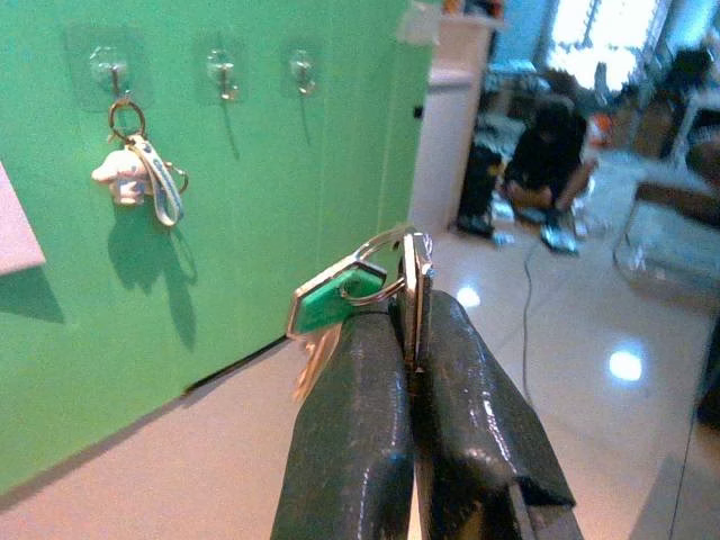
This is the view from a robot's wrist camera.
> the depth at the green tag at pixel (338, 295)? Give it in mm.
It's about 94 millimeters away.
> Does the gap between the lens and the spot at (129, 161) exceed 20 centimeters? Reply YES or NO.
YES.
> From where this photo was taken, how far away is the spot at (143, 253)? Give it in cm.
The depth is 33.0 centimeters.
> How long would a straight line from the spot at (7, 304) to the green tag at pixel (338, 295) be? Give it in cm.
Close to 27.1 centimeters.
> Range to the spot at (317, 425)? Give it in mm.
Depth: 64 millimeters.
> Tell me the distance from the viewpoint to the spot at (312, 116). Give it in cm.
It's about 42.5 centimeters away.
